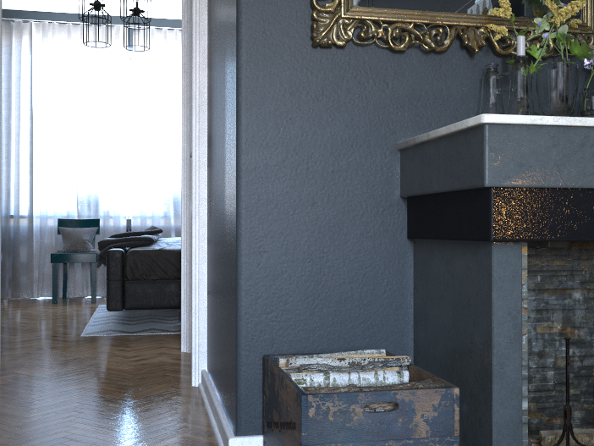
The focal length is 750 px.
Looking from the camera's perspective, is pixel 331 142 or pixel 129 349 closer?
pixel 331 142

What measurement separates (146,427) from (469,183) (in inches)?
58.6

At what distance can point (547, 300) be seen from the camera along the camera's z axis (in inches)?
94.7

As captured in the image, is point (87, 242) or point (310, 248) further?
point (87, 242)

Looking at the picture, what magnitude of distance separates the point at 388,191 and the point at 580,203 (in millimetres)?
659

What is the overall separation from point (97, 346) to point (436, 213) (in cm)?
293

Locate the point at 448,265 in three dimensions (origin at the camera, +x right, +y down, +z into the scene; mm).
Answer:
(422, 118, 2090)

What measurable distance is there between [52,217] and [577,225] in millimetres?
6577

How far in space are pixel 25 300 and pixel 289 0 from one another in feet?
19.4

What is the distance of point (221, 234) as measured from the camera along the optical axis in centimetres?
272

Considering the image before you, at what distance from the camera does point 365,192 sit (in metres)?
2.33

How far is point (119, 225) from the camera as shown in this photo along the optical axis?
7700 millimetres

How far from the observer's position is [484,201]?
1818 mm

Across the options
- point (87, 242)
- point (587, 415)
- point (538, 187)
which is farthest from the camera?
point (87, 242)

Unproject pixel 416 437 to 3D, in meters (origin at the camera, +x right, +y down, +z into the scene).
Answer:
(0.28, 0.50, 1.74)

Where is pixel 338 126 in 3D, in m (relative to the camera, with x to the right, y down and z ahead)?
(0.13, -0.30, 2.32)

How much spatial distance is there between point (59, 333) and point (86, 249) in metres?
2.40

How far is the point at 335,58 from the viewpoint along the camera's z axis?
2.32 meters

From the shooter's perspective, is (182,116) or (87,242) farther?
(87,242)

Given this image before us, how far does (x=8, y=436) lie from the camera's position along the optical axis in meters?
2.55

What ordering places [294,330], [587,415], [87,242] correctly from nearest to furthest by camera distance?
1. [294,330]
2. [587,415]
3. [87,242]

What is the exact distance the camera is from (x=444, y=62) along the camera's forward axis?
2388 mm

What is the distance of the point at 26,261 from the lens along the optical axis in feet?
24.8
